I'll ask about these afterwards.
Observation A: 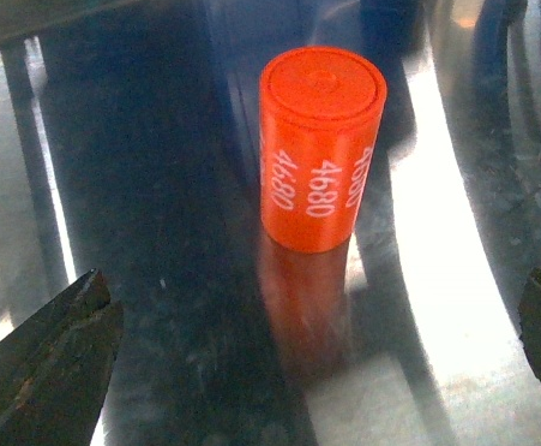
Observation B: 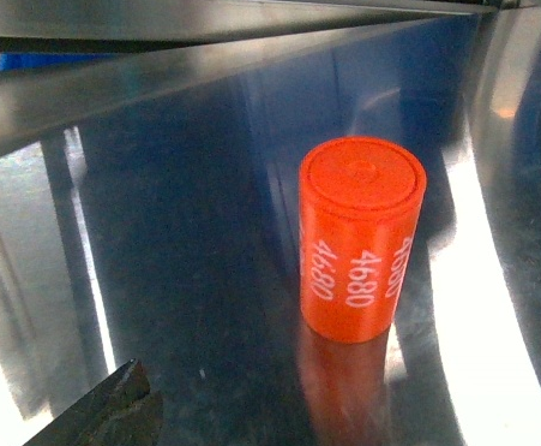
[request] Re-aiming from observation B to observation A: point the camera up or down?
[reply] down
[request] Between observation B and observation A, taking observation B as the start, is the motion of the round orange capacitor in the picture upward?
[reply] yes
